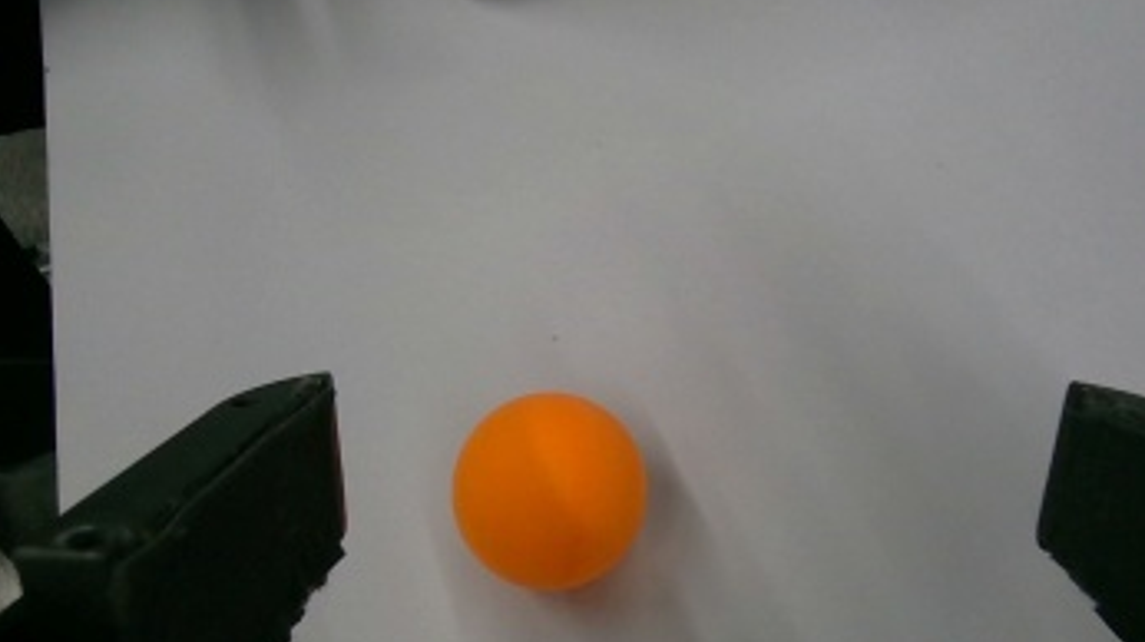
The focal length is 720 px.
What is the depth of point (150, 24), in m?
0.290
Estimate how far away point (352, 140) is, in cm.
24.3
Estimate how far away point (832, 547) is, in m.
0.158
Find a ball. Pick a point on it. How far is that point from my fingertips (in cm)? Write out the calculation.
Where the fingertips would meet: pixel (674, 385), depth ≈ 11.2 cm
Ball: pixel (550, 488), depth ≈ 13.5 cm
Ahead = object depth − fingertip depth = 13.5 − 11.2 = 2.3 cm
Right of the fingertips ≈ -2.1 cm
Down from the fingertips ≈ 2.0 cm
Distance = √(ahead² + right² + down²) = √(2.3² + (-2.1)² + 2.0²) = 3.7 cm
